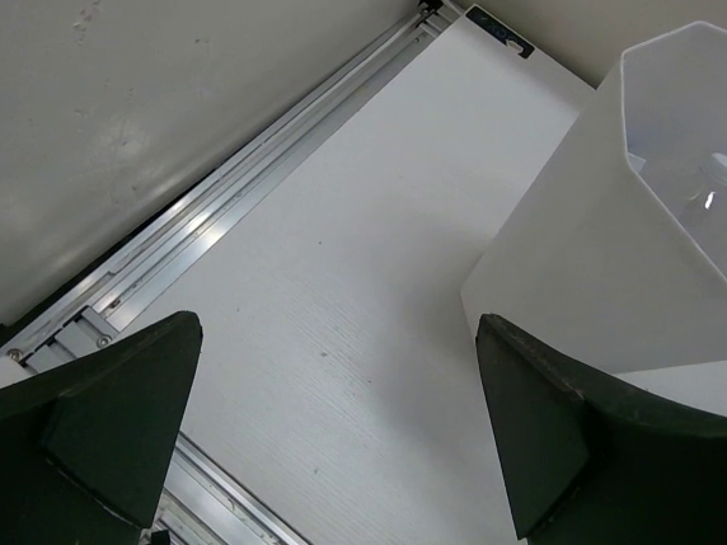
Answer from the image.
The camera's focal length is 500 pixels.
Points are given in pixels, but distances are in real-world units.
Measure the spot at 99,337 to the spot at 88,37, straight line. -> ~10.3 in
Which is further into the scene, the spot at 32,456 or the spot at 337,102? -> the spot at 337,102
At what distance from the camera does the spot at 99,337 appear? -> ~17.7 in
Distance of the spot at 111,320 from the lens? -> ~18.0 in
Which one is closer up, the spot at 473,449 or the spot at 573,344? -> the spot at 573,344
